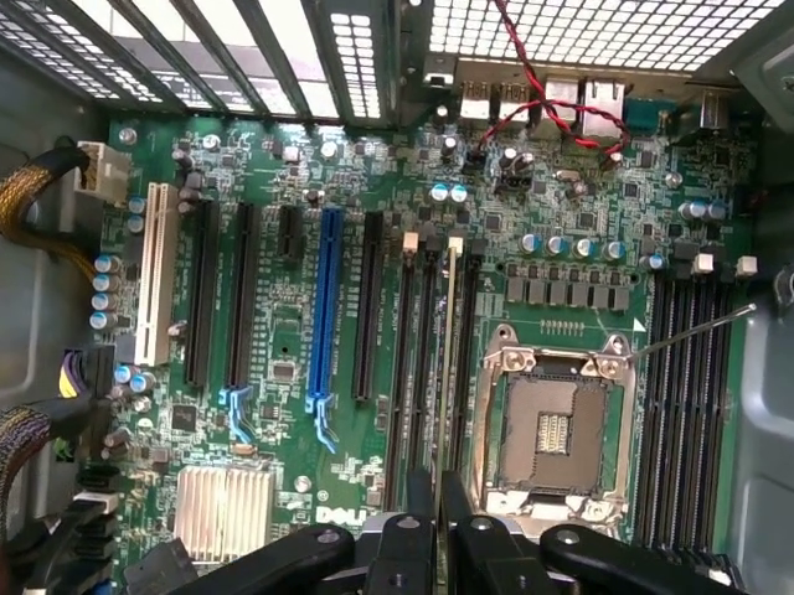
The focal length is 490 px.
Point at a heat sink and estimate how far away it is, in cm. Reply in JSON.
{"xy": [223, 508], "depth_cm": 23.5}
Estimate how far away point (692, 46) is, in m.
0.183
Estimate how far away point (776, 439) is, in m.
0.219
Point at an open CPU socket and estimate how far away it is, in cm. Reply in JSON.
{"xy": [560, 423], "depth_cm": 24.0}
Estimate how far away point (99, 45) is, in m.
0.178
